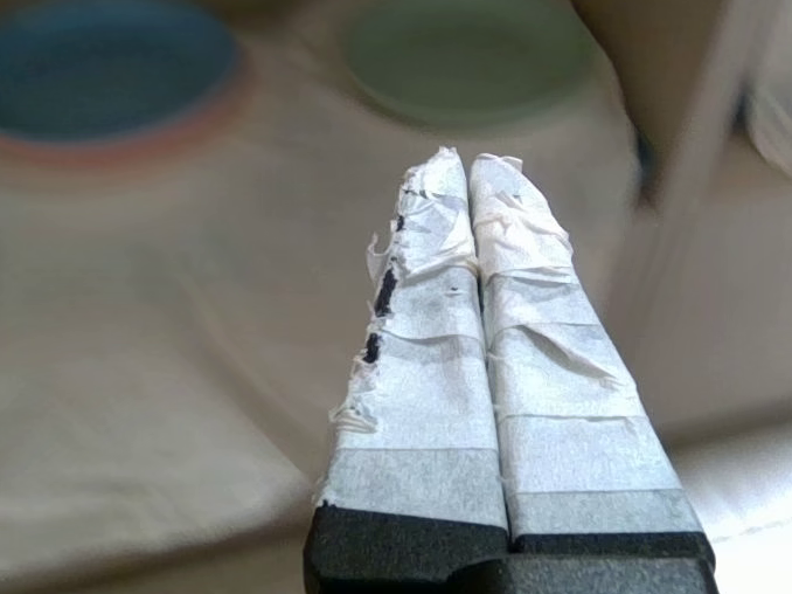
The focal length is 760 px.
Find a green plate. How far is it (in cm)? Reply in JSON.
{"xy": [466, 47], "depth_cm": 59.5}
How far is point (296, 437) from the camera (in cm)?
55.3
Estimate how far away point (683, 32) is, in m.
0.521
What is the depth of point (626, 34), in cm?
59.4
